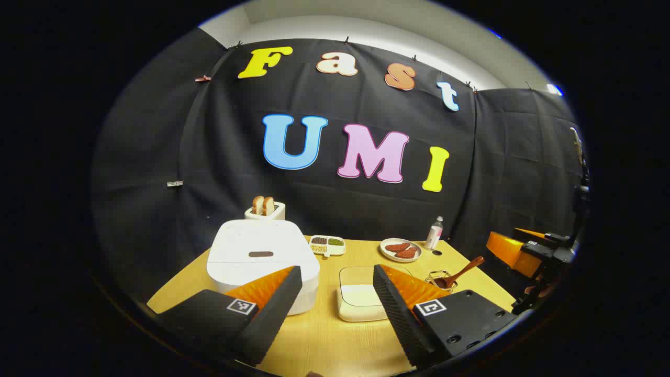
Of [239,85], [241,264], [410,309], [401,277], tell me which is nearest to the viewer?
[410,309]

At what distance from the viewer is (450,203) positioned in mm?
809

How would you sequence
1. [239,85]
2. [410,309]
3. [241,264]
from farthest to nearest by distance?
[239,85] > [241,264] > [410,309]

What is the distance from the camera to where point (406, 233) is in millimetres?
843

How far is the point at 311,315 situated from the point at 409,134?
94.6 cm

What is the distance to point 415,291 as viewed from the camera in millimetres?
84

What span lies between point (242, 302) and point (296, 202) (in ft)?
2.497

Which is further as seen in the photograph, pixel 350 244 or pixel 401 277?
pixel 350 244

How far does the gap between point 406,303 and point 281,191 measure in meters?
0.792

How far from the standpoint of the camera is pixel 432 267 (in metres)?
0.537

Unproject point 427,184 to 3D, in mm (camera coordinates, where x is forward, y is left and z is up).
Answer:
(803, -487, 52)

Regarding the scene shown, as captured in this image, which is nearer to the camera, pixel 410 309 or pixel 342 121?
pixel 410 309

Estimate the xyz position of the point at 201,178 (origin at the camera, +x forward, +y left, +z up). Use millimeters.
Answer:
(676, 721, 83)

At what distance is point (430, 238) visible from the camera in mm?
701

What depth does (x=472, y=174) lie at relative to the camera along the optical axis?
73.2 centimetres

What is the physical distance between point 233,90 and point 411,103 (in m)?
1.006

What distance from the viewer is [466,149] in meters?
0.766

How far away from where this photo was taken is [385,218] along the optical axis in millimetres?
839

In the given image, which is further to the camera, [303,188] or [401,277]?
[303,188]

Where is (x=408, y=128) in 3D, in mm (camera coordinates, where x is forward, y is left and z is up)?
(766, -377, 383)

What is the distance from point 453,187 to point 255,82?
1317 millimetres

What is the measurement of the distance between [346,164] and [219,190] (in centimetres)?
68.7

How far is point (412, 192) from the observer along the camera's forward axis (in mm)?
817
